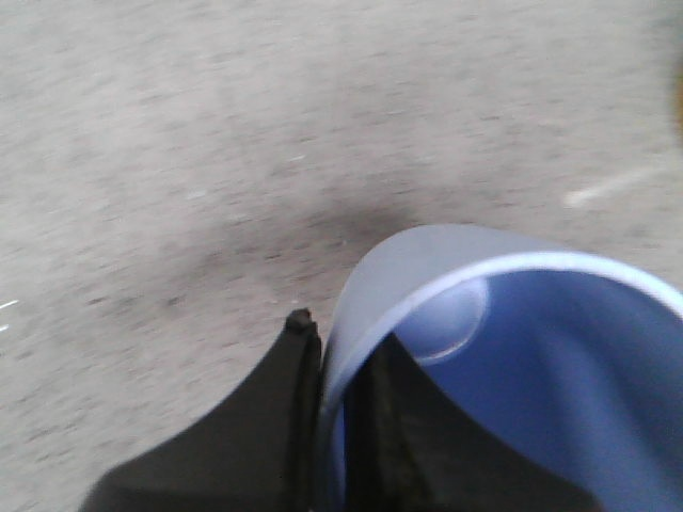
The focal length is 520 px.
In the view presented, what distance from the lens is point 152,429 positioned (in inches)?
8.83

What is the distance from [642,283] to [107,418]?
209mm

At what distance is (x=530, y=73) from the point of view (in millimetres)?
247

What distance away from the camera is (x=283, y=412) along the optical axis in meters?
0.076

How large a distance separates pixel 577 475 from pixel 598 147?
15.7 cm

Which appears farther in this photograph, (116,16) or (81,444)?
(116,16)

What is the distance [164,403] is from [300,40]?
17.5 centimetres

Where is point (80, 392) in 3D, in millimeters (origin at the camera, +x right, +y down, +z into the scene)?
(-112, 68, 225)

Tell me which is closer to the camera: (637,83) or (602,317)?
(602,317)

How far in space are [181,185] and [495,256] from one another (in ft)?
0.546

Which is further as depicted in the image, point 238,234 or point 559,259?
point 238,234

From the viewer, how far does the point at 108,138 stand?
0.783ft

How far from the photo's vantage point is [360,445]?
8.9 centimetres

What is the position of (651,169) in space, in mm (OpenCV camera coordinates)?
(142, -29, 243)

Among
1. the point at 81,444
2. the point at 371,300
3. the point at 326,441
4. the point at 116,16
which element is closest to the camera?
the point at 326,441

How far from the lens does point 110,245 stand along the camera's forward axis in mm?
233

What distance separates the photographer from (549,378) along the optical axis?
16.1 centimetres

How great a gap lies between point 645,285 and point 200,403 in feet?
0.586

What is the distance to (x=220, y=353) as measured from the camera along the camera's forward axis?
229 mm

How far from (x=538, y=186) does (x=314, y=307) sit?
0.381 feet

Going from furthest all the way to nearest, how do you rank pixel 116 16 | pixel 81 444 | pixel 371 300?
pixel 116 16, pixel 81 444, pixel 371 300

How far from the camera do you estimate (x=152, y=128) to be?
0.787 feet

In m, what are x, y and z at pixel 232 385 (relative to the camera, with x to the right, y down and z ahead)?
(-0.048, 0.066, 0.227)
